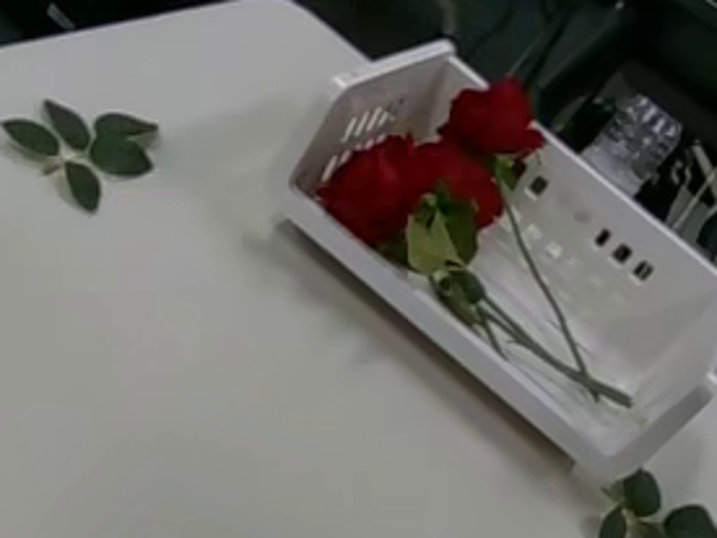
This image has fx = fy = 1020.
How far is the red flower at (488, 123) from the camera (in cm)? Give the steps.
Physical span ≈ 5.9 cm
Endpoints: (478, 90), (498, 154)
Span in the image = √((498 - 478)² + (154 - 90)²) = 67 px
Distance = focal length × physical span / span in the image = 1020 × 5.9 / 67 = 89.8 cm
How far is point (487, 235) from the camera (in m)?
0.978
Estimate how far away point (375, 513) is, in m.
0.649
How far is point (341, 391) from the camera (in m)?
0.717
